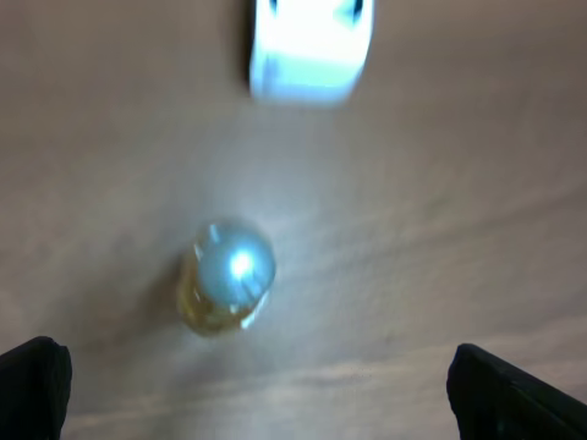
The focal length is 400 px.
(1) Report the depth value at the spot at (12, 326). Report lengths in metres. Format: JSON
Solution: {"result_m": 0.266}
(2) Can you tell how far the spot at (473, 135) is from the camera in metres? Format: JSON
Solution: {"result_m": 0.398}
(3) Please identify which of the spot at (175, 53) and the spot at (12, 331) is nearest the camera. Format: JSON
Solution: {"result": "spot at (12, 331)"}
